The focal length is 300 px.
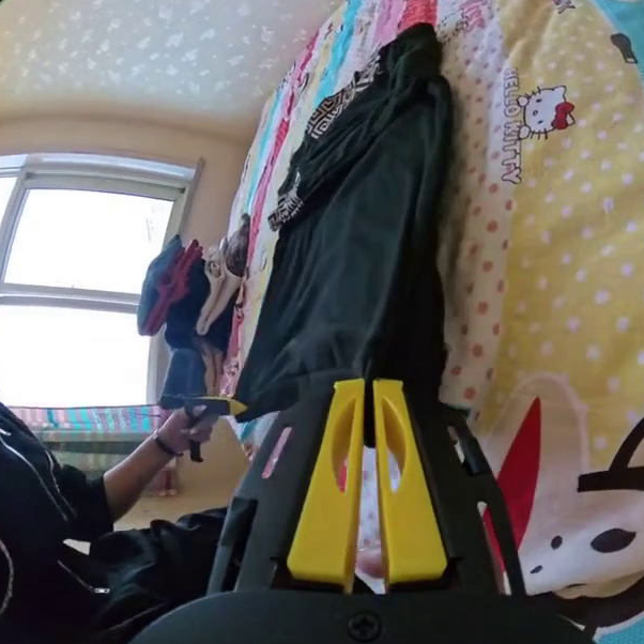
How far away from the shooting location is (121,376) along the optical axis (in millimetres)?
1586

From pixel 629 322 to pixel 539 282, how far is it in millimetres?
57

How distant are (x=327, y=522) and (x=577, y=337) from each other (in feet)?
0.468

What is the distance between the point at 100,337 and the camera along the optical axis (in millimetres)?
1565

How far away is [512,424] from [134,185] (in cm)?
225.1

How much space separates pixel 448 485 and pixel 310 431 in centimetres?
4.4

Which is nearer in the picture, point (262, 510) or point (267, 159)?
point (262, 510)

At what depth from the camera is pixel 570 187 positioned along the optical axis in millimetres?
132

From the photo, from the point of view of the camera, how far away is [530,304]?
146 mm

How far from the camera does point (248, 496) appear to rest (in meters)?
0.069

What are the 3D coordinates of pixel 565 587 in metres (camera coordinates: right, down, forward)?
(0.111, 0.116, 0.069)

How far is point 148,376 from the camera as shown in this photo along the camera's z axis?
5.229 ft

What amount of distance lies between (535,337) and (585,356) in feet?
0.105

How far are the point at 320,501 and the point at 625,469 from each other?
13.6 cm

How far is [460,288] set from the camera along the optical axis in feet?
0.635

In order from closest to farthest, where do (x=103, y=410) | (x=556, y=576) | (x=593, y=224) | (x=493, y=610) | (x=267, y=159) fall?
(x=493, y=610) → (x=556, y=576) → (x=593, y=224) → (x=267, y=159) → (x=103, y=410)

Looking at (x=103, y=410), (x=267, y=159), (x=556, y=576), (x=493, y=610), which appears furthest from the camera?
(x=103, y=410)

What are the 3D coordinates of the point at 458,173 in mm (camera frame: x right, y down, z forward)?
(102, -123, 214)

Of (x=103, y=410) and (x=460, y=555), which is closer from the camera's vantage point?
(x=460, y=555)

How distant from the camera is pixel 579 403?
0.105 meters

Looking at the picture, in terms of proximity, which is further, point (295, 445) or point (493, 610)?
point (295, 445)

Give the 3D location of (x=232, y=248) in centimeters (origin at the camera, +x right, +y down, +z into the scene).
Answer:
(-28.0, -23.5, 93.8)

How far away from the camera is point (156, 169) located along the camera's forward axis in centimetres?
164.4
